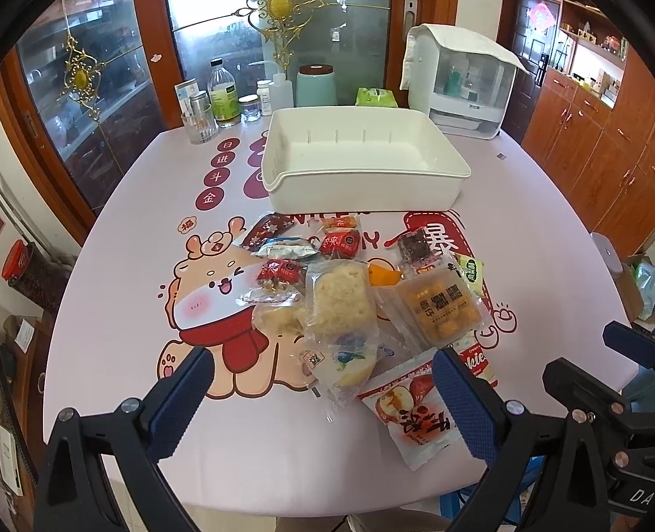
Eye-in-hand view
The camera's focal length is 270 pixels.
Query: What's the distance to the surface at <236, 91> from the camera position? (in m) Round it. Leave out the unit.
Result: 0.56
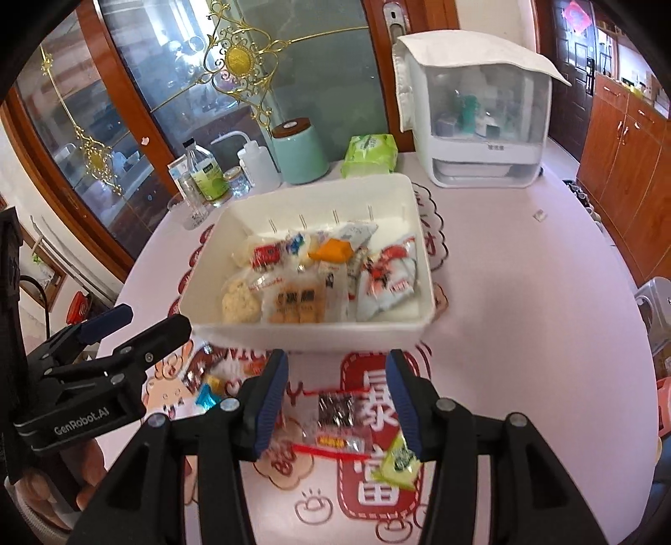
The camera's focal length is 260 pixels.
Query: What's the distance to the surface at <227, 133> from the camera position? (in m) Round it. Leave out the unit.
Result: 0.53
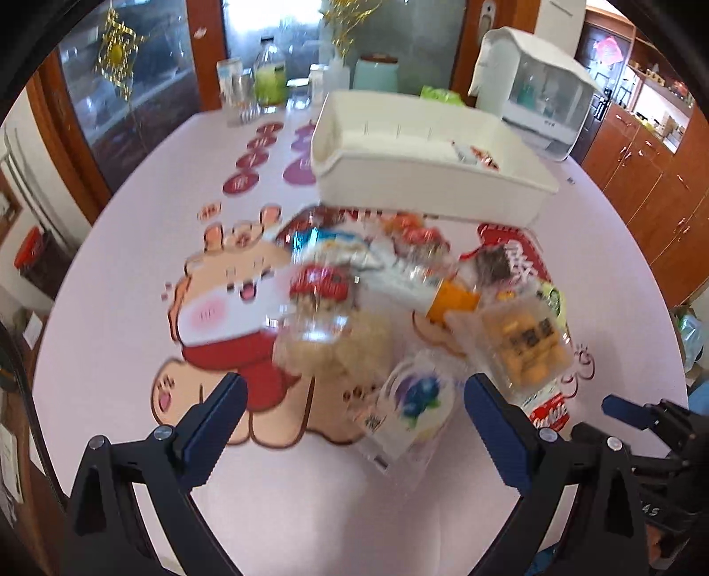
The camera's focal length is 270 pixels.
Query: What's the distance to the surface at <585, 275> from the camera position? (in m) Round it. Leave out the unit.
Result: 0.29
